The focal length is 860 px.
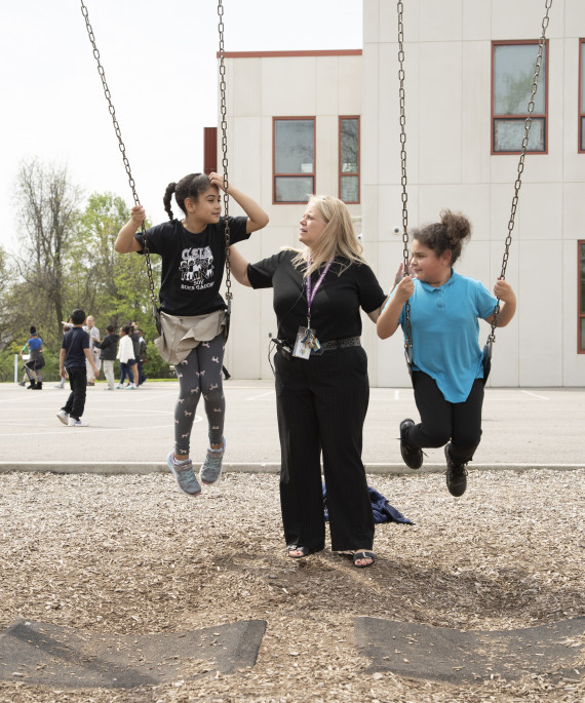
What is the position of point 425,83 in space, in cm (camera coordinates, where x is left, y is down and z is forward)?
(-345, -695, 2228)

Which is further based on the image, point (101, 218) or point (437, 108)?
point (101, 218)

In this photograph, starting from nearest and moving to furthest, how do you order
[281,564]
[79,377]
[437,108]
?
[281,564], [79,377], [437,108]

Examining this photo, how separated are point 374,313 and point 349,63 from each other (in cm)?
2319

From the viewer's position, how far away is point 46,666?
3516 millimetres

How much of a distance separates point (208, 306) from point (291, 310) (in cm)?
79

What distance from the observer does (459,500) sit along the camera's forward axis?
22.5 ft

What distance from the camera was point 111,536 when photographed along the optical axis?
18.7 feet

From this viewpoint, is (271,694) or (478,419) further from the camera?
(478,419)

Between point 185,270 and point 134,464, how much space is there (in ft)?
11.2

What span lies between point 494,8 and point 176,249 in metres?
20.1

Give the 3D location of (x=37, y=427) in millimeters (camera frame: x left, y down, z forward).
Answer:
(3913, 1165, 13172)

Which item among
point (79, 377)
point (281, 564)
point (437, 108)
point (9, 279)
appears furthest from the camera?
point (9, 279)

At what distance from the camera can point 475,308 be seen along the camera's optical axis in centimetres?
512

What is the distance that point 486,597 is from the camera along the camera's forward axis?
455 cm

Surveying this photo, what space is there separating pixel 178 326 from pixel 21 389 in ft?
71.1

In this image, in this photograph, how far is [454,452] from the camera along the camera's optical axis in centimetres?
522

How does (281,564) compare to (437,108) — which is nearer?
(281,564)

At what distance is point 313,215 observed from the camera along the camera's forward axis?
15.8ft

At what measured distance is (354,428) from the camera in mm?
4805

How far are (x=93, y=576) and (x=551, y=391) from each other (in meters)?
18.0

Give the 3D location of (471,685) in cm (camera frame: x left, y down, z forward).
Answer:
(-69, 128, 330)

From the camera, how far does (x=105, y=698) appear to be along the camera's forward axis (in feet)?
10.5
